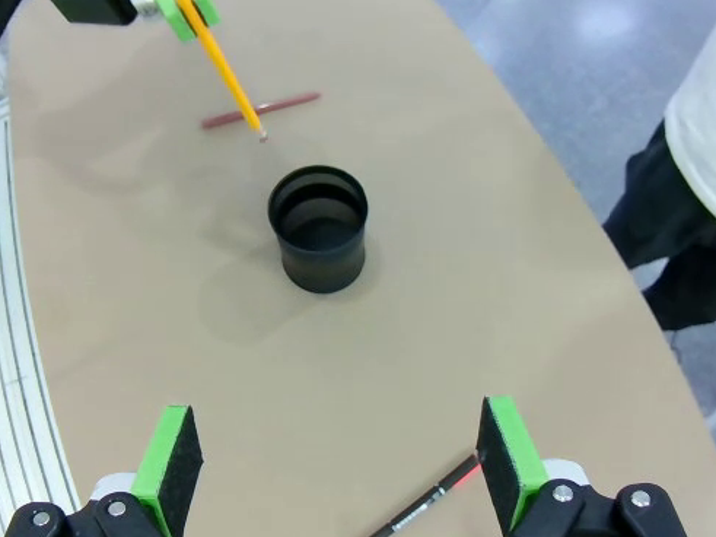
Pixel (293, 409) vs pixel (5, 248), which is nearer the lens? Answer: pixel (293, 409)
depth from camera for the holder at (318, 229)
Give it in millimetres. No need to be exact. Answer: ~502 mm
Depth-wise, pixel (493, 515) or pixel (324, 313): which comes first? Answer: pixel (493, 515)
Pixel (245, 253) is how far from the camera in millimetres? No need to be exact. Answer: ~522 mm
How far apart, point to point, are pixel (245, 253) and the holder at (318, 229) in millimetres? No need to be exact. Answer: ~80 mm
How much is the distance from pixel (324, 313) to pixel (312, 331) in millimetres? No need to be exact. Answer: ~22 mm
